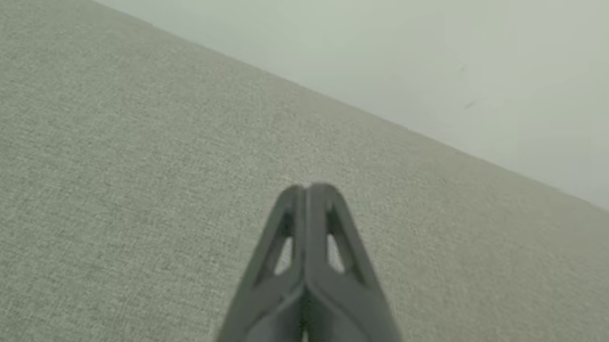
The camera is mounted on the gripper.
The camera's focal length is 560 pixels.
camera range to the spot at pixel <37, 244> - 228 millimeters
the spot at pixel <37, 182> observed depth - 256 millimeters
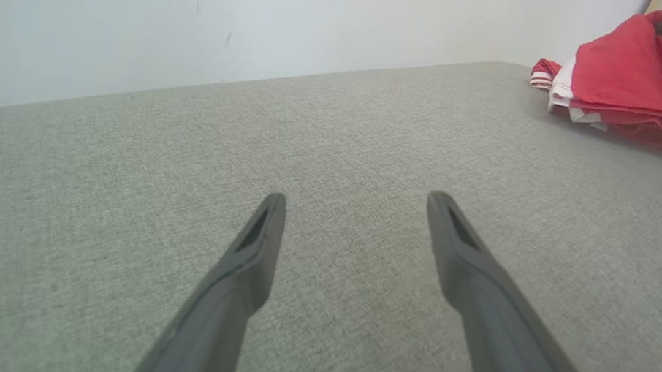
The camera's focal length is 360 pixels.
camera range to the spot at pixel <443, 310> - 142 millimeters
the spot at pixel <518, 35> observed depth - 782 millimeters
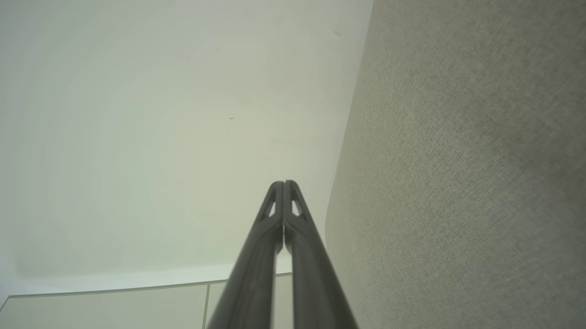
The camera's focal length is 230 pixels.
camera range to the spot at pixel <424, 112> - 188 millimeters
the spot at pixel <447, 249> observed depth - 173 millimeters
